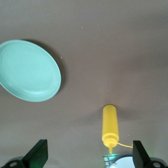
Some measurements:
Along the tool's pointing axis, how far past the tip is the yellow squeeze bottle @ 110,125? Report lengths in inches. 10.2 inches or so.
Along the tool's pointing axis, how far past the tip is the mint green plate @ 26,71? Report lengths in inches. 11.7 inches or so.
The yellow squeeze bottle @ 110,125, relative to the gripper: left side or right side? Right, no doubt.
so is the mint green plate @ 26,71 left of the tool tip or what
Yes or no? yes
